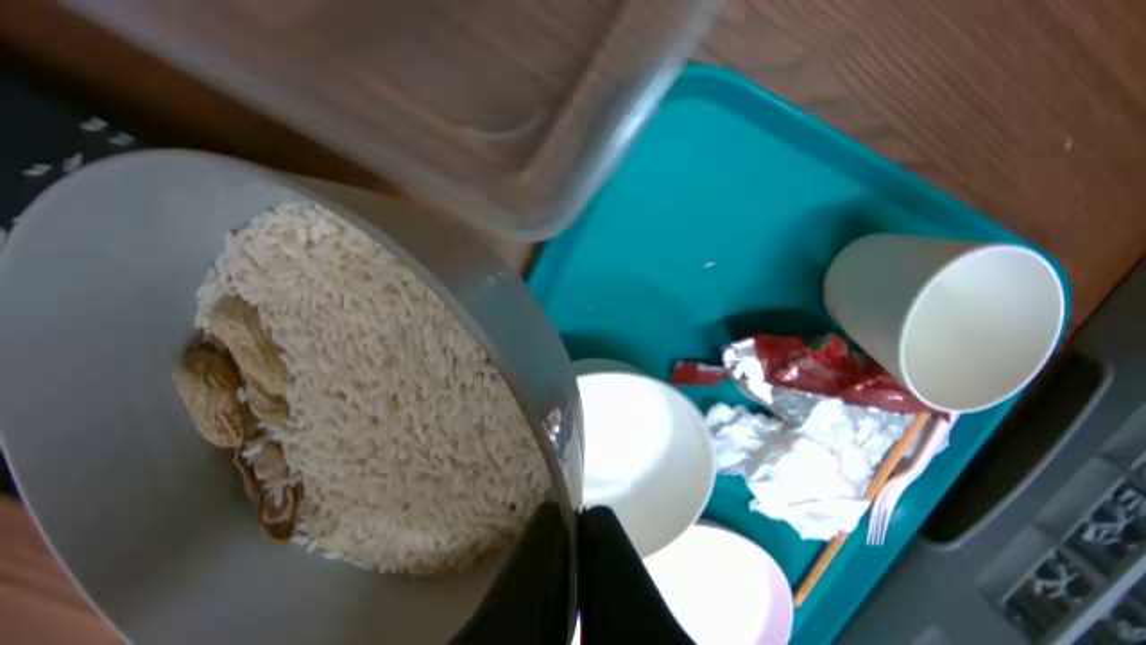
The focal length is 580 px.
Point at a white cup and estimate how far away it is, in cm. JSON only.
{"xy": [949, 305], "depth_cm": 29.8}
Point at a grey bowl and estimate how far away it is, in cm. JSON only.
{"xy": [129, 486], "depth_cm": 11.9}
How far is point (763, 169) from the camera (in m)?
0.297
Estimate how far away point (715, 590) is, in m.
0.388
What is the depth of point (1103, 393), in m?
0.329
